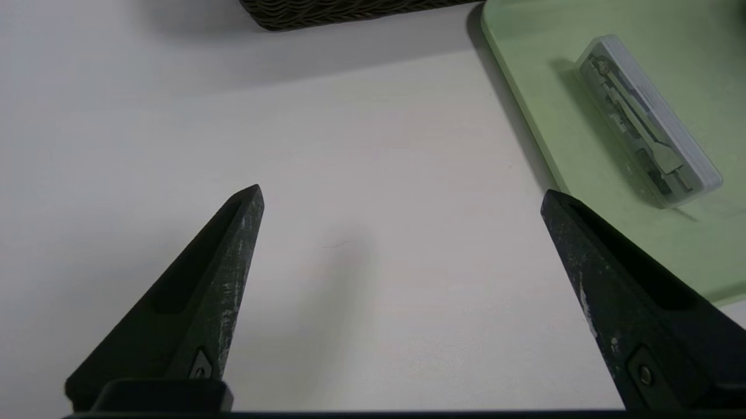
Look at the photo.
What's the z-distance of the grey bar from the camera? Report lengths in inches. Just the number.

9.4

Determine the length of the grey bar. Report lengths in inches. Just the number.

4.8

